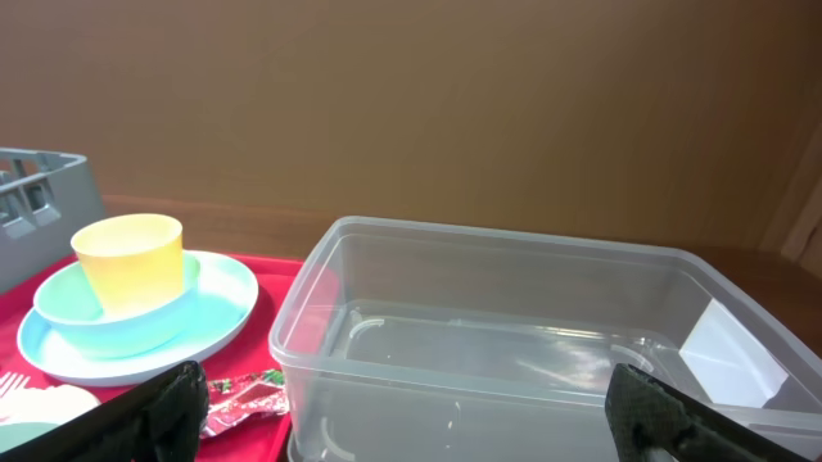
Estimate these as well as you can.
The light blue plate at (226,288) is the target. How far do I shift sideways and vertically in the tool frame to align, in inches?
7.2 in left, 6.1 in down
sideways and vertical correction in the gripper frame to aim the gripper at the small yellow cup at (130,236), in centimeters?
23.8 cm left, 8.1 cm down
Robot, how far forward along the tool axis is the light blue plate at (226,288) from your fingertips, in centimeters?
28.2 cm
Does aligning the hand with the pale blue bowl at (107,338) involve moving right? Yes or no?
no
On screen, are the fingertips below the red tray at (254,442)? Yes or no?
no
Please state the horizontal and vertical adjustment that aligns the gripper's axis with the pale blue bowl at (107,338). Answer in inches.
8.7 in left, 5.0 in down
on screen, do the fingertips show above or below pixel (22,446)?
above
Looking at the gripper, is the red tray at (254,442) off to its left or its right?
left
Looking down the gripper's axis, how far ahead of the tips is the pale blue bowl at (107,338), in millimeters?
168 mm
